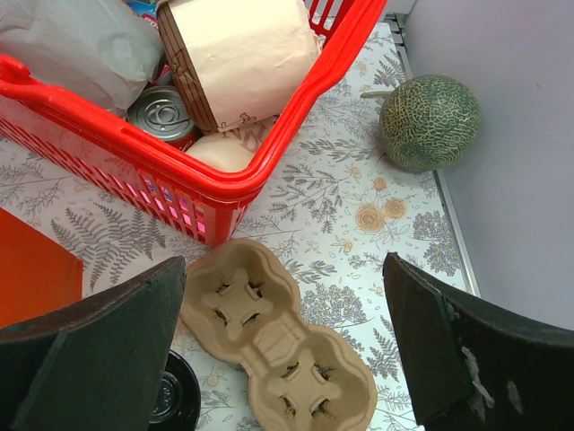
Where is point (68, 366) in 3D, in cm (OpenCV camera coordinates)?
(-4.4, 3.0, 7.1)

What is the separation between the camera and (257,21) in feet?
0.900

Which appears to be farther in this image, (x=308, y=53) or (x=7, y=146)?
(x=7, y=146)

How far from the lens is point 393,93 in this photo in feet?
1.425

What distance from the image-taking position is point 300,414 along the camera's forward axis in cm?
33.7

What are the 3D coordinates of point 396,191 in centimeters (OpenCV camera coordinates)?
(15.0, -3.8, 48.2)

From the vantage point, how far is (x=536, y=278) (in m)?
0.398

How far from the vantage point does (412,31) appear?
61.0 cm

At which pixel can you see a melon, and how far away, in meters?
[429,121], 0.400 meters

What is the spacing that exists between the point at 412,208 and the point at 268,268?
23.5 cm

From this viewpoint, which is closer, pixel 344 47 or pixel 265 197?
pixel 344 47

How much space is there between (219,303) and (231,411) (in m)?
0.107

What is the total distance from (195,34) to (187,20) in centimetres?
1.4

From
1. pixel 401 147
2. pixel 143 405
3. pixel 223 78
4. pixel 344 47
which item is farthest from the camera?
pixel 401 147

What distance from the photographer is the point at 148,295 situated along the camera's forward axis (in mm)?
110

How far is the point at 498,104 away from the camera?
1.444 ft

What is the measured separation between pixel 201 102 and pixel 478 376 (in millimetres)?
272

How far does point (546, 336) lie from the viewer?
0.068m

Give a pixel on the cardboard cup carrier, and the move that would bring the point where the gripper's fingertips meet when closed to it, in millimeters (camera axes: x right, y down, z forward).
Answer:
(277, 346), offset (-7, 95, 168)
